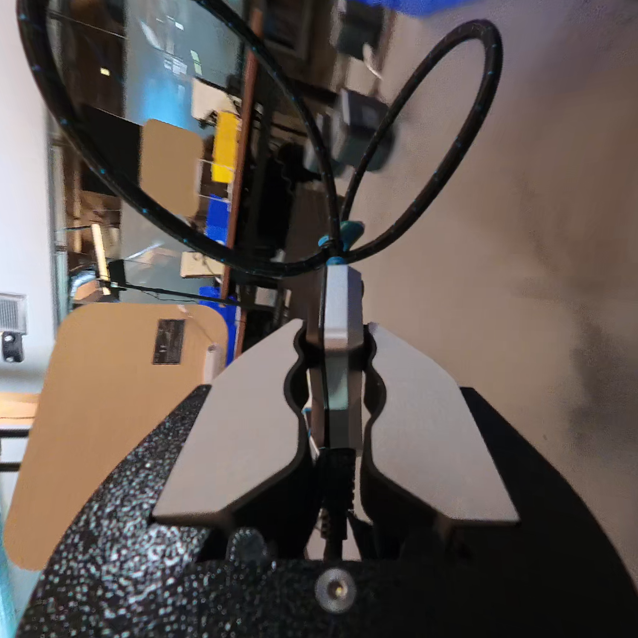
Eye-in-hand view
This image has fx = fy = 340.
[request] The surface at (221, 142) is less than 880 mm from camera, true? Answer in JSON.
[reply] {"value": false}
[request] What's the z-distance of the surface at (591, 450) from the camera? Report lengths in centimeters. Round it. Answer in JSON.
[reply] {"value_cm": 15}
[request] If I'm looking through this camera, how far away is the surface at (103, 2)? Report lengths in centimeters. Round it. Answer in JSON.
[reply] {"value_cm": 319}
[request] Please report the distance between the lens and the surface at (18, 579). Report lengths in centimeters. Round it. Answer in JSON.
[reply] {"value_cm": 398}
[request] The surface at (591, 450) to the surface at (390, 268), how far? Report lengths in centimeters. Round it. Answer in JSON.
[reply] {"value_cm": 25}
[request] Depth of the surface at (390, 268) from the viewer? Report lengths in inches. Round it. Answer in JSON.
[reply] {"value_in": 14}
